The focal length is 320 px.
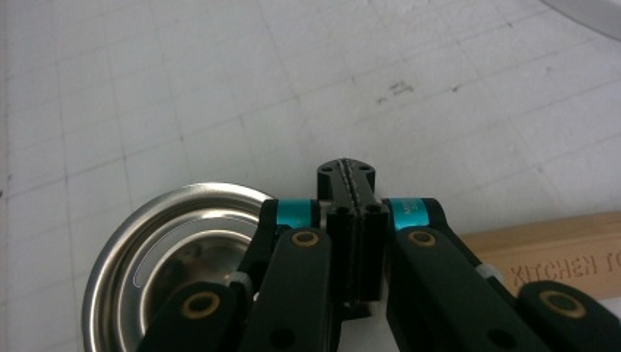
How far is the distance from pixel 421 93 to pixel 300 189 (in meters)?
0.060

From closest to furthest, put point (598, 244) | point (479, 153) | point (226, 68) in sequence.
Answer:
point (598, 244) → point (479, 153) → point (226, 68)

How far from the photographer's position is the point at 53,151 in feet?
0.418

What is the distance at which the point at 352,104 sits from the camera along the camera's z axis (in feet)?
0.406

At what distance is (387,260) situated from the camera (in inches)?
2.91

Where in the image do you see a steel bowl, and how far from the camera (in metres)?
[173,257], 0.094 metres

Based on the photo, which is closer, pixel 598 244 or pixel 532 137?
pixel 598 244

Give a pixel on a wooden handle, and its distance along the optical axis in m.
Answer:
(555,254), 0.084 m

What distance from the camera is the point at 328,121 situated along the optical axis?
122mm

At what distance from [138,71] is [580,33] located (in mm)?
185

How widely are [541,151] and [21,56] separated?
0.222m

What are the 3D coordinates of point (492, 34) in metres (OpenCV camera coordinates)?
(0.075, -0.058, 0.131)

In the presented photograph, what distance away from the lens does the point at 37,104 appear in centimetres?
13.6

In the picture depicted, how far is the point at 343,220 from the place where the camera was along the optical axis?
7.2 centimetres

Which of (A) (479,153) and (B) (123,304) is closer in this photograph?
(B) (123,304)

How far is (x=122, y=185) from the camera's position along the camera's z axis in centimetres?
12.0

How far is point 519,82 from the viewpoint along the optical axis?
0.400 feet

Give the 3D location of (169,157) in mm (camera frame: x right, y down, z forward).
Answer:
(-54, -7, 122)

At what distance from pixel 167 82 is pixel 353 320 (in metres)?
0.117
